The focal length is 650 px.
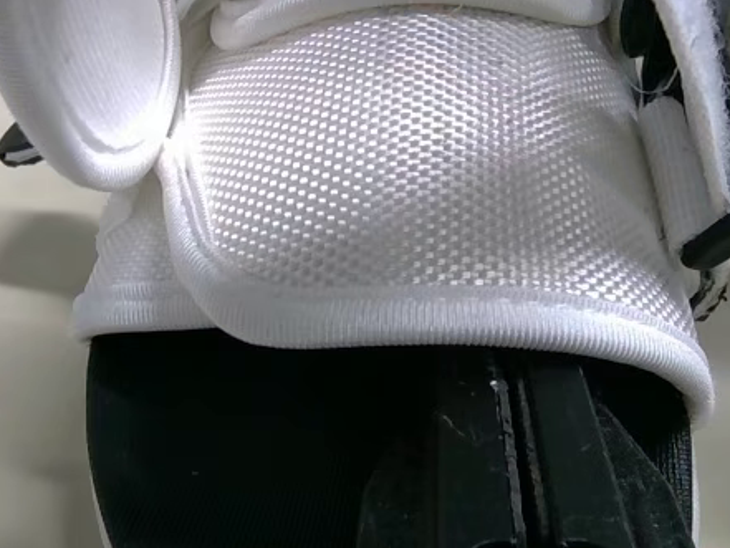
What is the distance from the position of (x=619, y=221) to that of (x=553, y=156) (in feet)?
0.04

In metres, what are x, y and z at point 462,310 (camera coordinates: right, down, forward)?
(0.011, 0.004, 0.071)

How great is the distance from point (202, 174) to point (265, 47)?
0.03 metres

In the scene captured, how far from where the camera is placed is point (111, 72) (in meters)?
0.09

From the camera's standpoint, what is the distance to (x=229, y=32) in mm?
108

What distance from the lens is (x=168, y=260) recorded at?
10.1 centimetres

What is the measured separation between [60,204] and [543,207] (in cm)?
15.2

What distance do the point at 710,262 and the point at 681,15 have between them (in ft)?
0.11

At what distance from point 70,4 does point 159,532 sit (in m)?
0.07

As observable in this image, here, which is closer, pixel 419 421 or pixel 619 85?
pixel 419 421

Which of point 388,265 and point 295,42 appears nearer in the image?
point 388,265

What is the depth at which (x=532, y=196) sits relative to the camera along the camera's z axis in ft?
0.26

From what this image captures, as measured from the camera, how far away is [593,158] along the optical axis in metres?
0.09

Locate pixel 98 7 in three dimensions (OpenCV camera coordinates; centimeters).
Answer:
(-3.3, -3.3, 8.7)

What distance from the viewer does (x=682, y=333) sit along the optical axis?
0.08m

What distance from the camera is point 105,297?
0.345 ft

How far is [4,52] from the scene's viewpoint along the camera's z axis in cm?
7.2

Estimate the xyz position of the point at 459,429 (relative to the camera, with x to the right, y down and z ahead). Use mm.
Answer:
(9, 15, 64)

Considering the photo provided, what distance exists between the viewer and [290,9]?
101 mm

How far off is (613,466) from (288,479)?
4.4 cm
